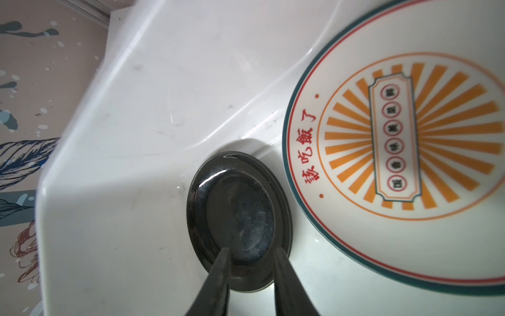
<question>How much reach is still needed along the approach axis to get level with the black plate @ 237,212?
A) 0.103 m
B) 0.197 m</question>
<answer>A</answer>
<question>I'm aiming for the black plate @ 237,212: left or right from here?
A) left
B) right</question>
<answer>A</answer>
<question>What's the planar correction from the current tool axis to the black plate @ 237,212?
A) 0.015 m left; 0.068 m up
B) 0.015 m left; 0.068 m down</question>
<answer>B</answer>
